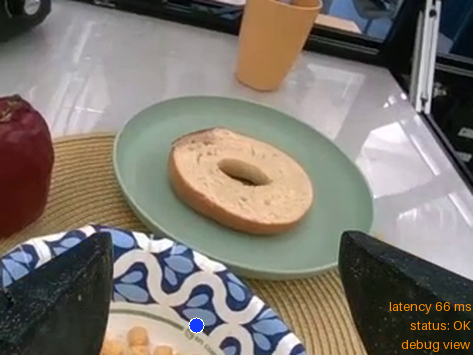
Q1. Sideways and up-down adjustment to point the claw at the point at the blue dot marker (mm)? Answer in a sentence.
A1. For a straight-on approach to the point at the blue dot marker, shift the end effector 5mm to the left and 104mm down.

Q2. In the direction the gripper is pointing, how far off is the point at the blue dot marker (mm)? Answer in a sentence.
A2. In the gripper's forward direction, the gap from the tips to the point at the blue dot marker measures 105mm.

